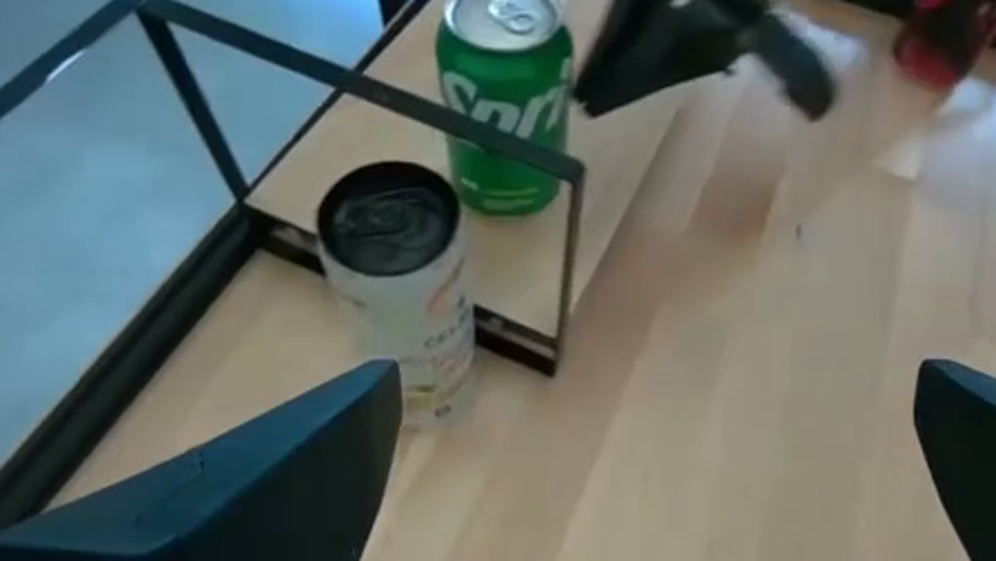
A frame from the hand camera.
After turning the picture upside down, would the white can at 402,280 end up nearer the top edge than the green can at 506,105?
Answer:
Yes
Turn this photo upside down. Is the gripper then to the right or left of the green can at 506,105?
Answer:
Left
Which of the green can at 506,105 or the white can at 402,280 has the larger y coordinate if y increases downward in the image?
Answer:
The white can
